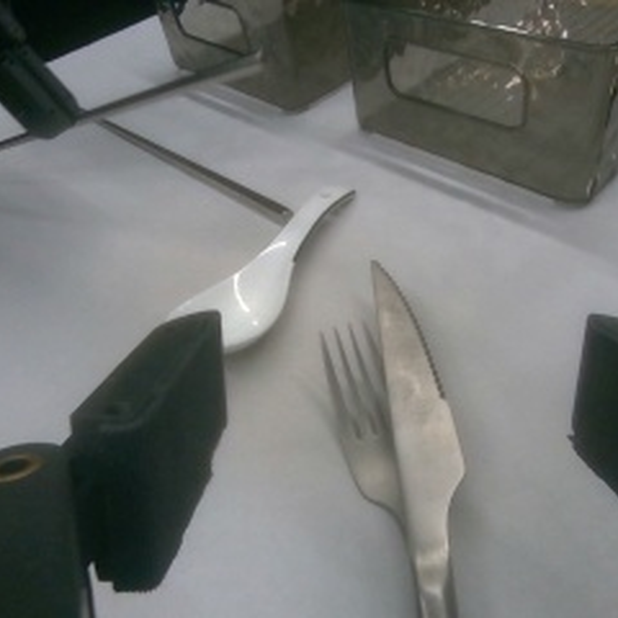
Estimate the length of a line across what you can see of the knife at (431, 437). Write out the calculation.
Physical span ~ 1.9 cm
Opposite edges: (394, 443), (455, 434)
Span in pixels = sqrt((455 - 394)**2 + (443 - 434)**2) = 62 px
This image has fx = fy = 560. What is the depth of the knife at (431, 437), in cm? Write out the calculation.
Distance from the camera = focal length * physical span / span in pixels = 560 * 1.9 / 62 = 17.2 cm
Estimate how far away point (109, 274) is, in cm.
28.0
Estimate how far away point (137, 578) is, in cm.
7.0
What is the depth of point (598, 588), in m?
0.16
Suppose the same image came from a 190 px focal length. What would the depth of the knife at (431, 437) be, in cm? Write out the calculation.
Distance from the camera = focal length * physical span / span in pixels = 190 * 1.9 / 62 = 5.8 cm
